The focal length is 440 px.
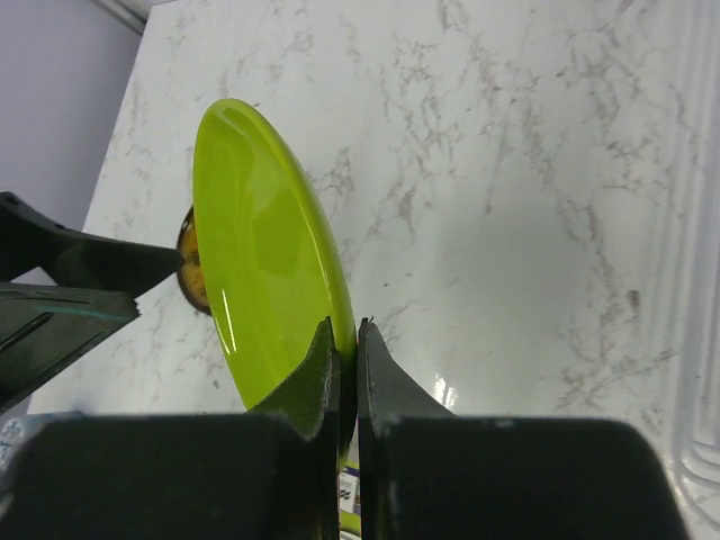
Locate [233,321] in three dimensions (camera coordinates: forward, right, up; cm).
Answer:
(23.4, -6.6, -2.7)

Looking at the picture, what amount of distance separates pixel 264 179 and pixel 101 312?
0.10m

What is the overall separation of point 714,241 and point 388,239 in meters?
0.23

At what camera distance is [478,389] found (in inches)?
12.94

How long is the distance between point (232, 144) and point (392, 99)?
27.0 centimetres

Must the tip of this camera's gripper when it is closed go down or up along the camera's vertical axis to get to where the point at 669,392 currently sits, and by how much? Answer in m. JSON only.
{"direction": "down", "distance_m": 0.055}

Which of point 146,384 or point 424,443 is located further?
point 146,384

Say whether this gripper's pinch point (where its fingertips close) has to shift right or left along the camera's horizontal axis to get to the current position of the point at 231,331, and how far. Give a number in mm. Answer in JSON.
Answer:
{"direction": "left", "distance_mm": 66}

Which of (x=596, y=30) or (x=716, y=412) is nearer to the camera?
(x=716, y=412)

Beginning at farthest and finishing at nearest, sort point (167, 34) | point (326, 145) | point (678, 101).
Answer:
1. point (167, 34)
2. point (326, 145)
3. point (678, 101)

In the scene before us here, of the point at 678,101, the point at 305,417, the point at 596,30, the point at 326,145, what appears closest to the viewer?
the point at 305,417

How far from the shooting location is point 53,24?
616mm

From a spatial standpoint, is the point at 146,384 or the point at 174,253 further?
the point at 146,384

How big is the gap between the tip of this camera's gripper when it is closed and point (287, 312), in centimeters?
5.6

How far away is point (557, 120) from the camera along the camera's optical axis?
0.34m

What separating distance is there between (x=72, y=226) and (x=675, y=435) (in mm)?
783

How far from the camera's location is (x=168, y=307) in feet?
1.70

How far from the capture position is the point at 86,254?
28.0 cm

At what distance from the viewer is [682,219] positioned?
11.26 inches

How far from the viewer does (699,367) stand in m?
0.27

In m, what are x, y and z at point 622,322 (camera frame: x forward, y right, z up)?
(0.292, 0.177, -0.034)

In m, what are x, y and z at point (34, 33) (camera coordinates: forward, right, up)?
(0.600, -0.445, 0.327)

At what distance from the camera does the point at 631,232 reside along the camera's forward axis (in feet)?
0.98

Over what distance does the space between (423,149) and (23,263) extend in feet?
1.02

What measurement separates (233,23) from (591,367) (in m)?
0.57

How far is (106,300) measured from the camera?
20.1 centimetres

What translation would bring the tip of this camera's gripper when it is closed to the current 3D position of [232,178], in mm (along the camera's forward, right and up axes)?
(52, -56, 63)
